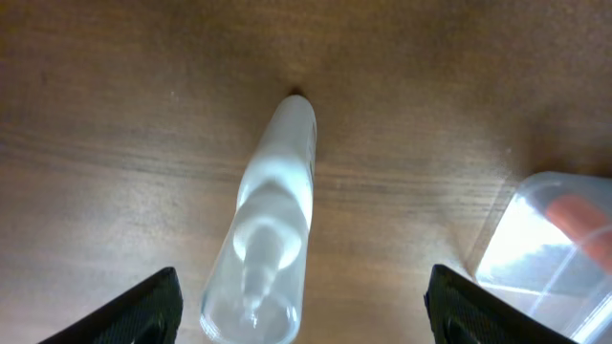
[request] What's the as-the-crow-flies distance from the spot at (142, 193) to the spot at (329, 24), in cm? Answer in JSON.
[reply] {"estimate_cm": 18.9}
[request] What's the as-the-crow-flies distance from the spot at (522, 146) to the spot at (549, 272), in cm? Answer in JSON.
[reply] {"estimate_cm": 12.4}
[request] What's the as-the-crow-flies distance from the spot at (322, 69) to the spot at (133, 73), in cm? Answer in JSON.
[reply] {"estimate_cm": 12.5}
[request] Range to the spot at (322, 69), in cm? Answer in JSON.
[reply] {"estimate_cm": 19.4}
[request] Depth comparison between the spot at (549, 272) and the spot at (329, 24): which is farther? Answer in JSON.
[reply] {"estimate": "spot at (549, 272)"}
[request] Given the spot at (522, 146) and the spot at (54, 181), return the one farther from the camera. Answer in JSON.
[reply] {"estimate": "spot at (54, 181)"}
